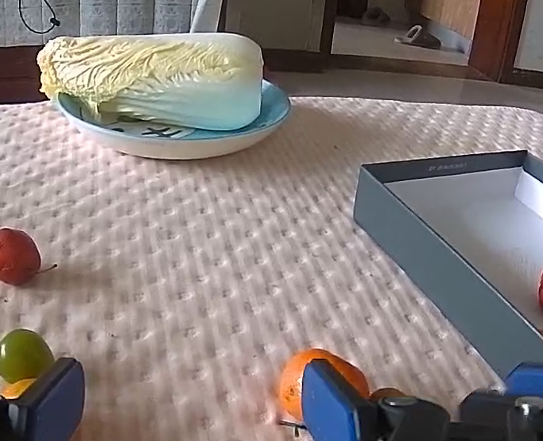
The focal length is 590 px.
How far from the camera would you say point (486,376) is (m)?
0.297 m

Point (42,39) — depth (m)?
1.637 m

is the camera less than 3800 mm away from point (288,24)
yes

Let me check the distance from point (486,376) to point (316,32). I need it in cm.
217.6 cm

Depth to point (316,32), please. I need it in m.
2.305 m

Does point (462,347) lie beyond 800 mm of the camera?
no

